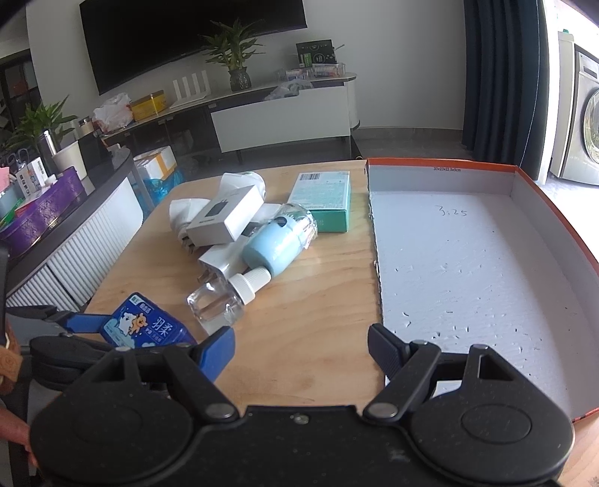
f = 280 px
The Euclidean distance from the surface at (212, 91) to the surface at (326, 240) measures 153.0 cm.
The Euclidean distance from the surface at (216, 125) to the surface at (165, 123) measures 36.0 cm.
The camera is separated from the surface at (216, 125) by 112.8 cm.
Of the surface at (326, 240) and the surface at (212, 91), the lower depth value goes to the surface at (326, 240).
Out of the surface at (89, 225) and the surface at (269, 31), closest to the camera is the surface at (89, 225).
